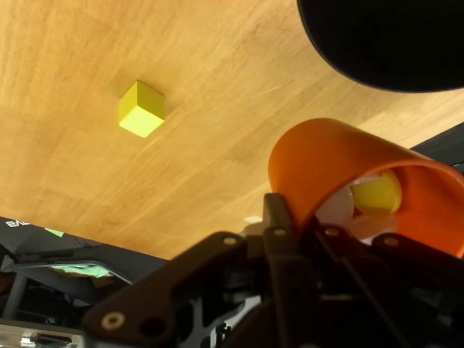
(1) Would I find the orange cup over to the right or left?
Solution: right
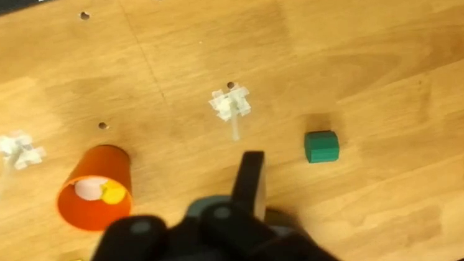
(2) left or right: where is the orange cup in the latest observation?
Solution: left
